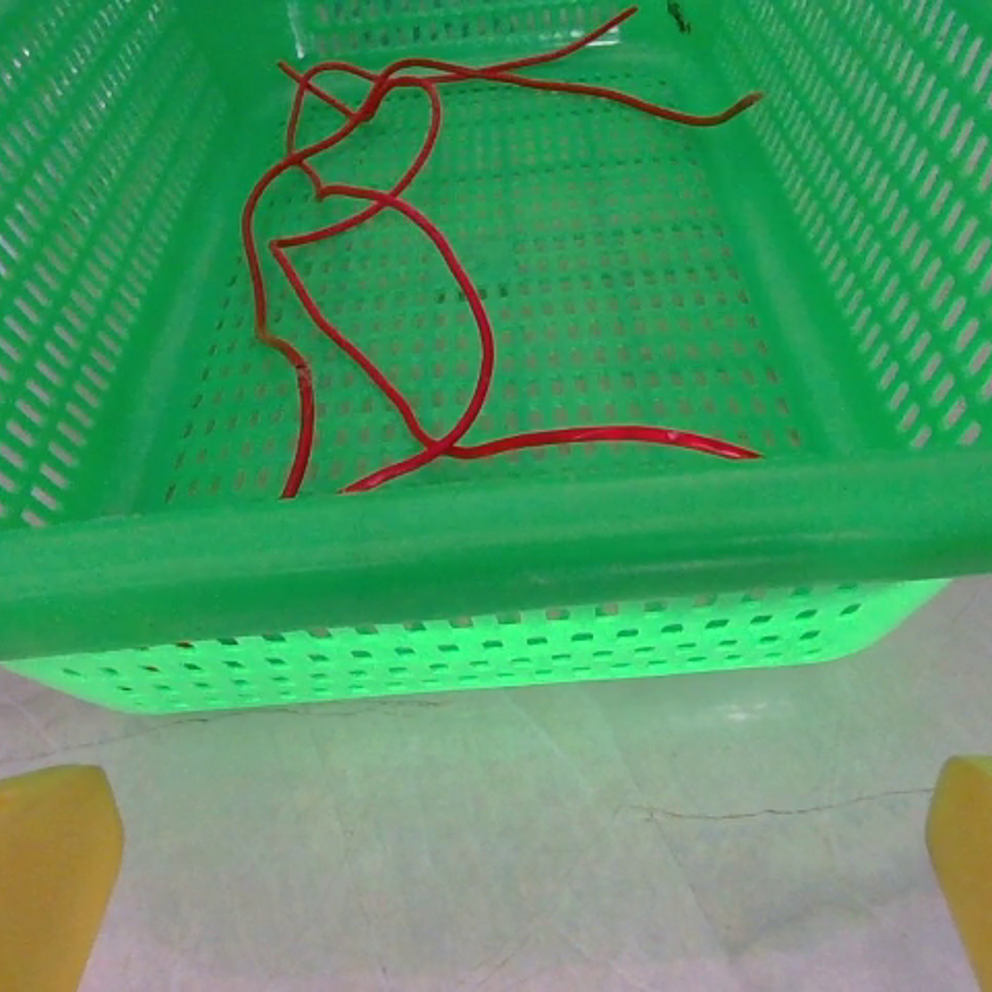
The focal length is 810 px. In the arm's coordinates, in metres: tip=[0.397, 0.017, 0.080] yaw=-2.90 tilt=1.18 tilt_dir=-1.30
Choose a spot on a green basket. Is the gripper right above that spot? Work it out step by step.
Green basket: at (478, 542)
Going straight down, the gripper lands at: (547, 950)
Error right in the picture ≈ -0.002 m
Error up in the picture ≈ 0.016 m
Picture right, in the arm's axes = (cos(yaw), sin(yaw)) = (cos(-2.90), sin(-2.90)) = (-0.971, -0.239)
Picture up, in the arm's axes = (-sin(yaw), cos(yaw)) = (0.239, -0.971)
Move = error right * picture right + error up * picture up = -0.002 * (-0.971, -0.239) + 0.016 * (0.239, -0.971) = (0.006, -0.015) m
New position = tip + move = (0.397, 0.017) + (0.006, -0.015) = (0.403, 0.002) m
Length of the move = sqrt(0.006^2 + (-0.015)^2) = 0.016 m
Lined up (within 0.02 m)? 0.016 < 0.02, so yes
